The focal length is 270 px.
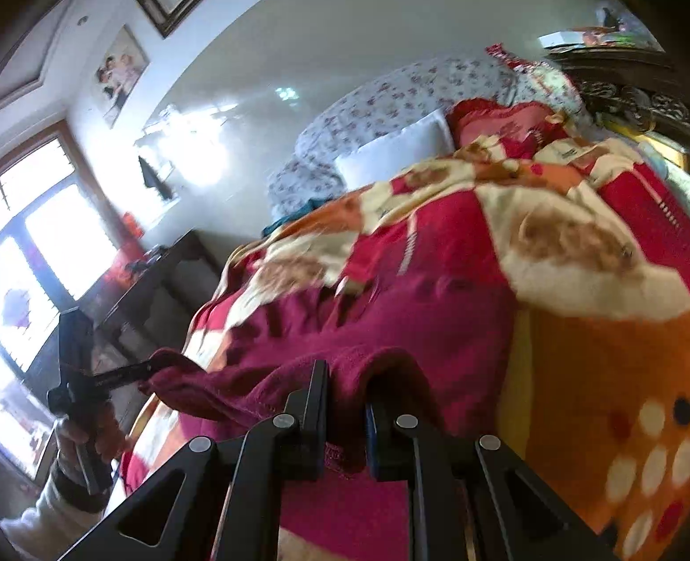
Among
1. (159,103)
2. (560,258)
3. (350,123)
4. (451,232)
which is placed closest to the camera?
(560,258)

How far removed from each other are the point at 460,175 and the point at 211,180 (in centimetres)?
153.5

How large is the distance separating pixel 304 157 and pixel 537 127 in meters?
0.839

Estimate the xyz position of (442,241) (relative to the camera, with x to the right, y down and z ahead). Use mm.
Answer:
(138, -56, 365)

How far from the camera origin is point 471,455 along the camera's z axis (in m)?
0.062

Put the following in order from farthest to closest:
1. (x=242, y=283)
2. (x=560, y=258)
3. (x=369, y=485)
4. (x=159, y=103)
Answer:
1. (x=159, y=103)
2. (x=242, y=283)
3. (x=560, y=258)
4. (x=369, y=485)

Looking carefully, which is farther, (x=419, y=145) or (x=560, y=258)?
(x=419, y=145)

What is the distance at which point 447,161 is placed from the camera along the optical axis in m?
0.507

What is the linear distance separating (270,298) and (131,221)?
2354 mm

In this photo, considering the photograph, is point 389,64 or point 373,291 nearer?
point 373,291

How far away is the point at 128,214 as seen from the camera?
6.039ft

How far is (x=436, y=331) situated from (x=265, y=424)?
18.4cm

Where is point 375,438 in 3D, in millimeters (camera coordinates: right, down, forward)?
(9, 46, 70)

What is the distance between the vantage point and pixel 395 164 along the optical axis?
2.487ft

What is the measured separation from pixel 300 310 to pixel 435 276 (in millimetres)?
198

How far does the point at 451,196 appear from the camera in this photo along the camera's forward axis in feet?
1.405

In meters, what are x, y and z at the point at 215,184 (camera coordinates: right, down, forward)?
(-0.809, -0.615, 1.502)

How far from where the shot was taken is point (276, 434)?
0.067 m

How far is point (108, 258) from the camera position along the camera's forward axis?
6.168ft

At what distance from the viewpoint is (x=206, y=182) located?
1.506 meters

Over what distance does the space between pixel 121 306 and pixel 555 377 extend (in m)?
1.780

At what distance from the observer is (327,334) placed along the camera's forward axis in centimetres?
31.7

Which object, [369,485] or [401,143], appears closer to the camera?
[369,485]
